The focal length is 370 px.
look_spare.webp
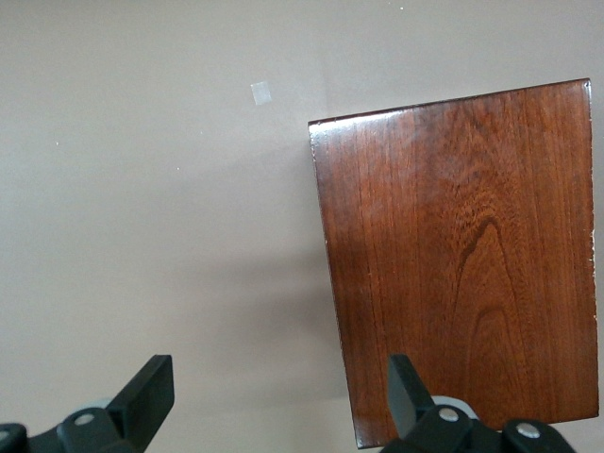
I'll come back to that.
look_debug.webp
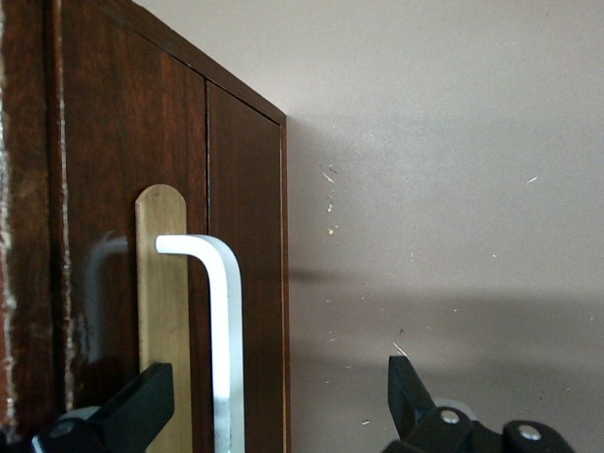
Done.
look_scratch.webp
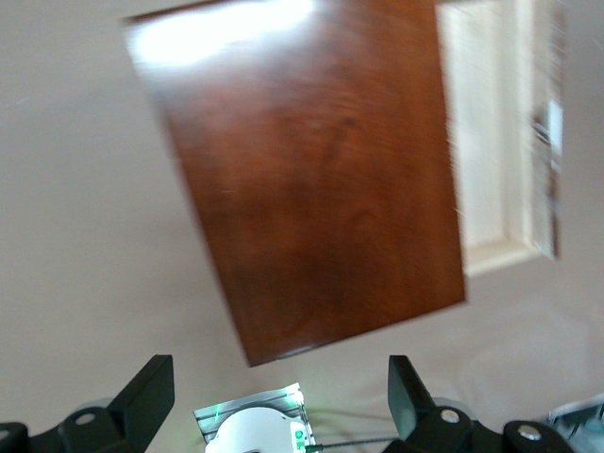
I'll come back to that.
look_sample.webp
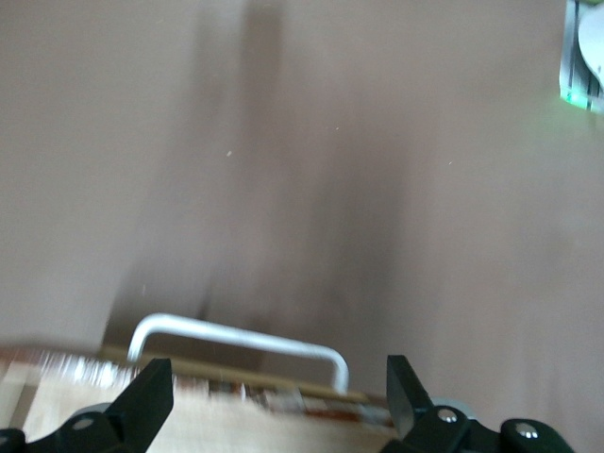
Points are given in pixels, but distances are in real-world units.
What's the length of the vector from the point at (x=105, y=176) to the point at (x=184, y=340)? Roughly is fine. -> 21 cm
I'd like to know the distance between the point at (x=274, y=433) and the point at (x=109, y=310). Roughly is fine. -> 23 cm
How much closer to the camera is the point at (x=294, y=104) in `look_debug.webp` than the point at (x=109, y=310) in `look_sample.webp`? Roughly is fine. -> 11 cm
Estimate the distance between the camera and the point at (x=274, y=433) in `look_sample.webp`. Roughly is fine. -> 29 cm
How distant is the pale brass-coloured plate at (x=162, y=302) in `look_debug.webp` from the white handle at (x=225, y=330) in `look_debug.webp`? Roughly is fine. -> 3 cm
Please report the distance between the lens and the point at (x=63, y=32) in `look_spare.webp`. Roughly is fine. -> 51 cm
